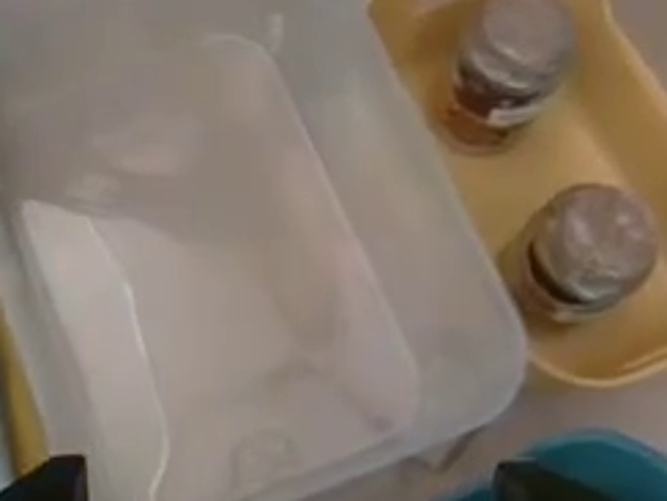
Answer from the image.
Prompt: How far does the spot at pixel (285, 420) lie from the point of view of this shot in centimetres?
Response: 32.2 cm.

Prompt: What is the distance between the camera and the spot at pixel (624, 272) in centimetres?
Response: 29.3 cm.

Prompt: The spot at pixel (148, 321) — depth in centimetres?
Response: 32.6 cm.

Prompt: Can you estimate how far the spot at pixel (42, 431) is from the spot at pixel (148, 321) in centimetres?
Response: 5.7 cm.

